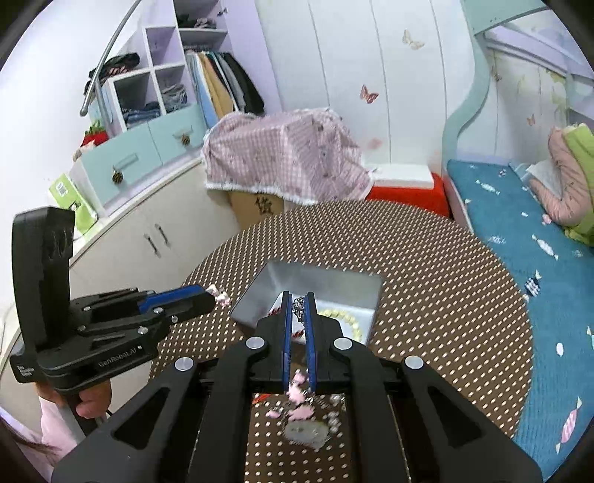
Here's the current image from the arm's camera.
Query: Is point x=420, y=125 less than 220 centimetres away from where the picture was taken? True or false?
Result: true
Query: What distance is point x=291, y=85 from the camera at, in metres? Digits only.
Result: 1.327
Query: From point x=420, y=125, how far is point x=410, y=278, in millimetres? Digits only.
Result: 1370
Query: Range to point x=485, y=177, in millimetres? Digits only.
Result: 972
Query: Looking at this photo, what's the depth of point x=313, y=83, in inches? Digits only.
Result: 50.1
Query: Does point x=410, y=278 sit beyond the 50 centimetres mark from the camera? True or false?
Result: false
